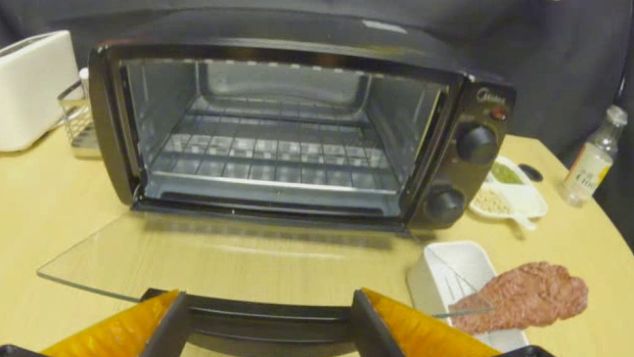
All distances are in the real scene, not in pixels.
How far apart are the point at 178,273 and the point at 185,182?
0.101 meters

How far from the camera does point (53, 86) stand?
0.393 m

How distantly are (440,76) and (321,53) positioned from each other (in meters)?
0.091

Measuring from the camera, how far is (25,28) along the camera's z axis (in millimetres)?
419

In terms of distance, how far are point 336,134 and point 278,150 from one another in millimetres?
88

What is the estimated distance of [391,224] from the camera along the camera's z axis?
1.015 feet

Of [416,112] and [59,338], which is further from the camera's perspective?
[416,112]

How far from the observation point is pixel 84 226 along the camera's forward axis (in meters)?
0.278

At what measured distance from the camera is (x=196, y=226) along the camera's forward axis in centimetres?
30.9

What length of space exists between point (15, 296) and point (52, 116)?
1.218 ft

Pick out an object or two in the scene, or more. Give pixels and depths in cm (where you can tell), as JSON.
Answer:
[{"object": "white toaster", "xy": [17, 90], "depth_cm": 30.5}, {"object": "white tray", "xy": [457, 271], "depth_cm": 29.1}, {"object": "wire rack", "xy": [268, 153]}, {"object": "small wire basket", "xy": [79, 121]}, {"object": "small clear bottle", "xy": [592, 160]}, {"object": "black toaster oven", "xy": [462, 133], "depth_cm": 24.9}]

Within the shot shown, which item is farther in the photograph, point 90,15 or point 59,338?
point 90,15

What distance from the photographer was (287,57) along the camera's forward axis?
21.1 centimetres

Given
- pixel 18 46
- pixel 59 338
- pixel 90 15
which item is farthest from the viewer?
pixel 90 15

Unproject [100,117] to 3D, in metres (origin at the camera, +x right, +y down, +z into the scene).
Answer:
(-0.171, -0.056, 0.217)

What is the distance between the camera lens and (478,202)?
38.8cm

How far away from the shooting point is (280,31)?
0.815 feet

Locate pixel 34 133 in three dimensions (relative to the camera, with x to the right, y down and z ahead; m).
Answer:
(-0.432, -0.078, 0.363)
